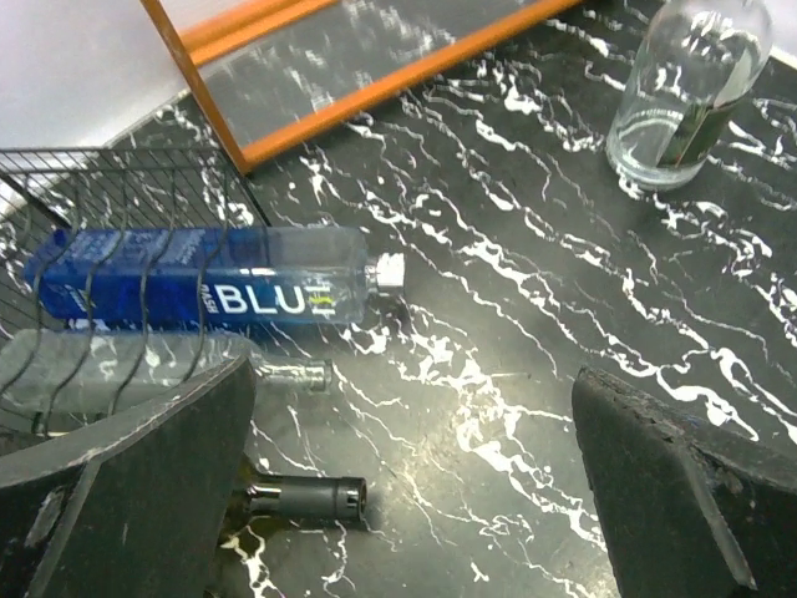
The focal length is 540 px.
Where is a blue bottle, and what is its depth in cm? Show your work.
Location: (289, 274)
Opposite edges: (25, 278), (404, 274)
Apparent size = √((404 − 25)² + (278 − 274)²) = 379 px
Actual size ≈ 30.9 cm
Depth = focal length × actual size ÷ apparent size = 540 × 30.9 ÷ 379 = 44.0 cm
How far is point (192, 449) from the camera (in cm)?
11.0
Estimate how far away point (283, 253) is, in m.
0.42
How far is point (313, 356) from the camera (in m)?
0.47
